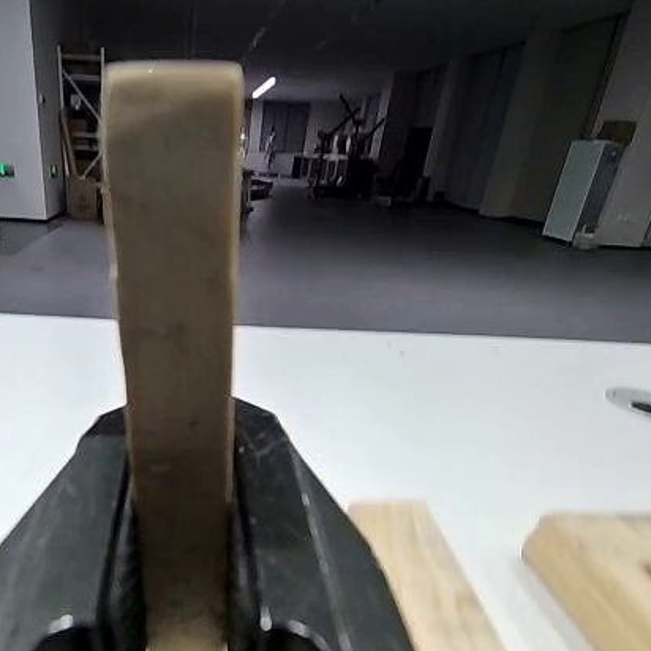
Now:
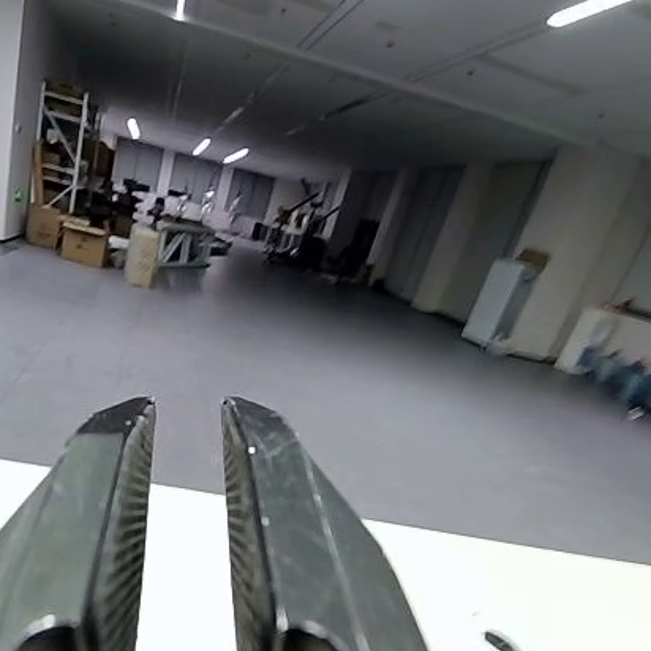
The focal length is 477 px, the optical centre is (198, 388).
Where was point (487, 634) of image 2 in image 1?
[636, 404]
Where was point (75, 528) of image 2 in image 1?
on the gripper
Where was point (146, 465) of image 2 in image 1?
on the gripper
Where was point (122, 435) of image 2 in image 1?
on the gripper
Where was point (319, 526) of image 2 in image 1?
on the gripper
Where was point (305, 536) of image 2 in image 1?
on the gripper
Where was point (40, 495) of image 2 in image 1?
on the gripper
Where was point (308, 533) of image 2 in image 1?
on the gripper
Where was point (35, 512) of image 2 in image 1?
on the gripper
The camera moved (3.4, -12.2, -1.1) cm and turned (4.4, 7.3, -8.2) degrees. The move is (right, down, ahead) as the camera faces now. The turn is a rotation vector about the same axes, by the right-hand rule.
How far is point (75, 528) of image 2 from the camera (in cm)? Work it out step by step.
Match in image 1: it moves with the camera, so can't triangulate
Depth by eye ≈ 6.0 cm
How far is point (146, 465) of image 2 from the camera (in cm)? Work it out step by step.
Match in image 1: it moves with the camera, so can't triangulate
Depth by eye ≈ 8.1 cm
